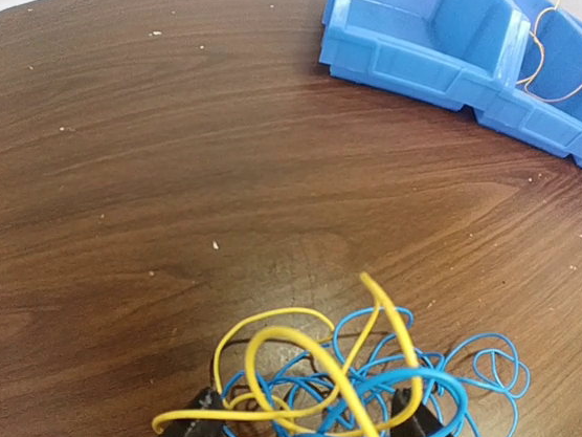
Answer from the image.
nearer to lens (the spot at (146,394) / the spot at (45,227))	The spot at (146,394).
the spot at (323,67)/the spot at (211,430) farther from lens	The spot at (323,67).
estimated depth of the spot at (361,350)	17.3 cm.
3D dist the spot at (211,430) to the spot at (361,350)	11.0 cm.
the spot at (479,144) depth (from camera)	28.5 cm.
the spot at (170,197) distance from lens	20.3 cm.
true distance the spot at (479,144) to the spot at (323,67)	15.9 cm.
